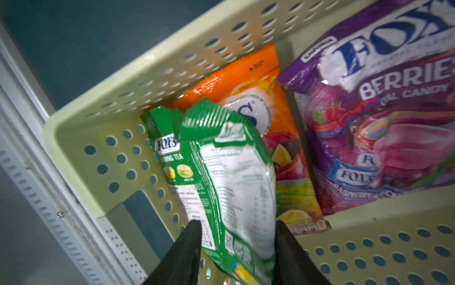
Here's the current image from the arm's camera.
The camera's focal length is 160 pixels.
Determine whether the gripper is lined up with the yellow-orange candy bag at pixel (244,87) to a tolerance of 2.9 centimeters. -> no
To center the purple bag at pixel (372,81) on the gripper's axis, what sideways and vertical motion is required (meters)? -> 0.090 meters to the right; 0.073 meters up
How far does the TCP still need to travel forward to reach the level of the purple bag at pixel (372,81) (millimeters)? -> 47 millimeters
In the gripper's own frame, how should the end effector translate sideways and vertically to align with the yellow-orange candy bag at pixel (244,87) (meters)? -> 0.008 meters to the right; 0.066 meters up
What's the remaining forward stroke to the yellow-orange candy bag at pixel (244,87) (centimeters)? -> 6.5 centimeters
